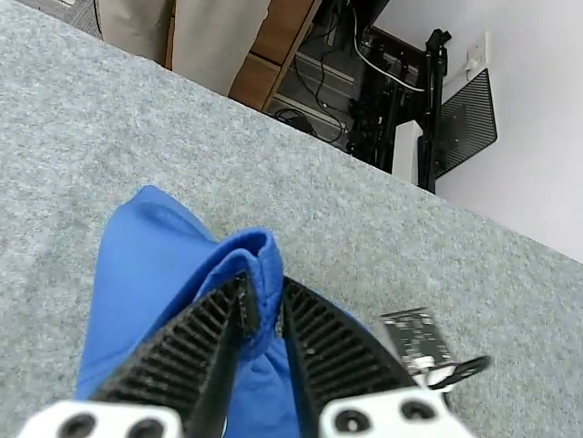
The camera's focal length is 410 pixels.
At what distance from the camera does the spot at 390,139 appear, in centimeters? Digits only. 112
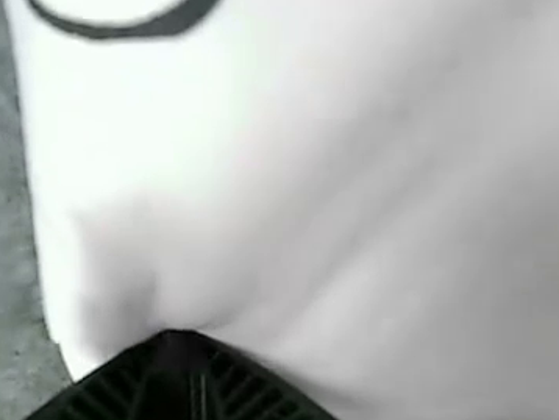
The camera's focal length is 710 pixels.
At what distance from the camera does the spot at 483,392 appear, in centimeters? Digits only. 14
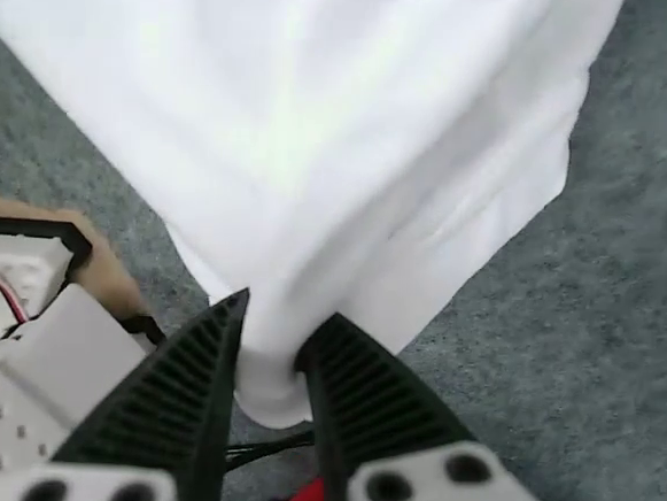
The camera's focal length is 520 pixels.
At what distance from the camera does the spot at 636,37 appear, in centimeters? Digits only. 15
